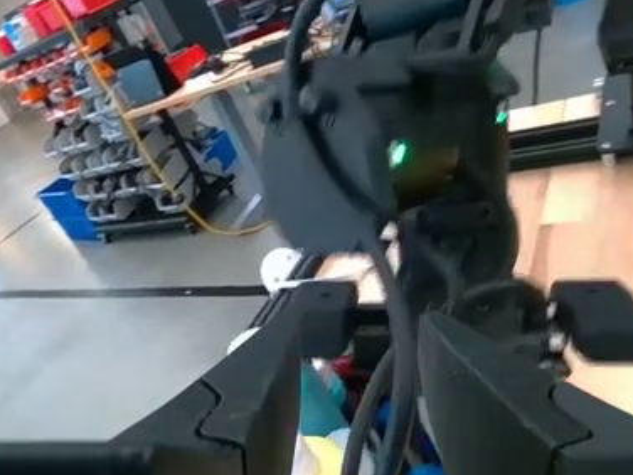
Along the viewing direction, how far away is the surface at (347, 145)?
0.196m
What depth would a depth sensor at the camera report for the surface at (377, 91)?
0.206m
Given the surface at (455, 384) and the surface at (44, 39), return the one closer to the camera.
The surface at (455, 384)
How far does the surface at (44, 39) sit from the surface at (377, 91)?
3.040m
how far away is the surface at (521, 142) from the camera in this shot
0.681m
